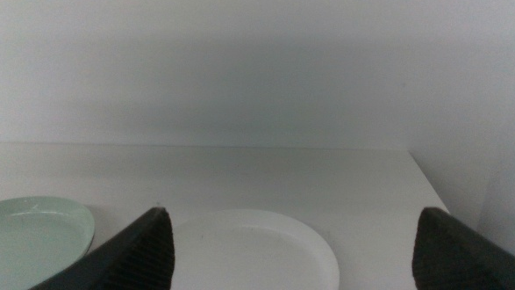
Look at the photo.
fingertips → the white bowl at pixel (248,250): 317 mm
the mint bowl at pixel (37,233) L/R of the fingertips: left
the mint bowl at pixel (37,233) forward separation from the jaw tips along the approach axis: 272 mm
